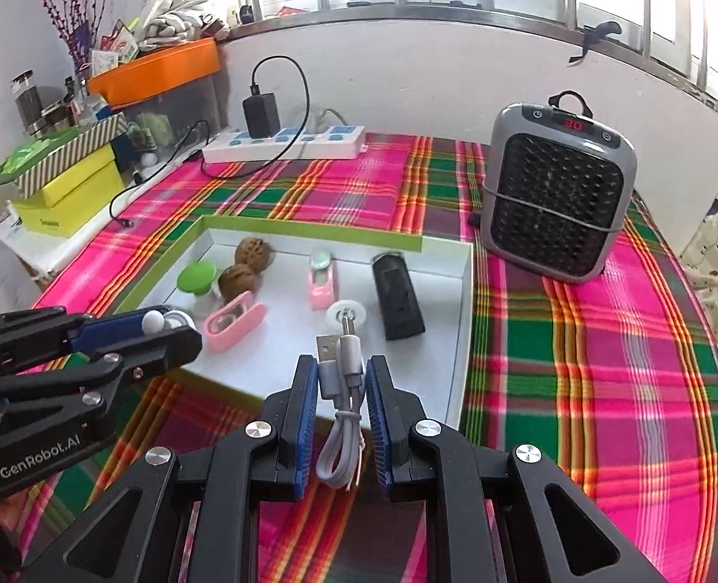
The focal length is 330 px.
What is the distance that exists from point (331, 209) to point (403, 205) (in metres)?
0.074

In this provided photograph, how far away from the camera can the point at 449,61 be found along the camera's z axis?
413mm

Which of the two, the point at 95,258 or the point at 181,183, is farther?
the point at 181,183

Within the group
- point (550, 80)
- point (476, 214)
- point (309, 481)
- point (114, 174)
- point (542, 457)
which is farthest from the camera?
point (114, 174)

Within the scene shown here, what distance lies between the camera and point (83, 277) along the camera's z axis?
28.7cm

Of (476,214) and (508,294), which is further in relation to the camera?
(476,214)

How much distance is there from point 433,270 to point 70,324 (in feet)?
0.790

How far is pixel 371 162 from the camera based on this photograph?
411 millimetres

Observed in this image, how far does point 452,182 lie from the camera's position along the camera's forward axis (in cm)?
36.6

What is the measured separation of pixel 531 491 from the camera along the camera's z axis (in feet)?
0.181

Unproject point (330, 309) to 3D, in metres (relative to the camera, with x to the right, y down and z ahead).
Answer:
(-0.018, 0.012, 0.212)

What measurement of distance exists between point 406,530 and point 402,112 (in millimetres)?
563

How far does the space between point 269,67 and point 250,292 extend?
513mm

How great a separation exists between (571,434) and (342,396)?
152 mm

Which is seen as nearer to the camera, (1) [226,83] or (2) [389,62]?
(2) [389,62]

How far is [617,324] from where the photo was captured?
0.680ft

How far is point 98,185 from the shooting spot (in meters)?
0.389

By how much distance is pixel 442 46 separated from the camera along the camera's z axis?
0.399 m

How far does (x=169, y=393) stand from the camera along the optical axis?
0.191 m

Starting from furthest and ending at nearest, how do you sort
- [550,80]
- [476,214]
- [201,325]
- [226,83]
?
1. [226,83]
2. [550,80]
3. [476,214]
4. [201,325]

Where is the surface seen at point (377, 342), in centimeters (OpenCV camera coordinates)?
(1.2, 3.3, 21.4)

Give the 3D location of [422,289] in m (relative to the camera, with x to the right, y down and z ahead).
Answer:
(0.047, -0.001, 0.244)

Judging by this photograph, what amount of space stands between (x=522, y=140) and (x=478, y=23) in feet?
1.139
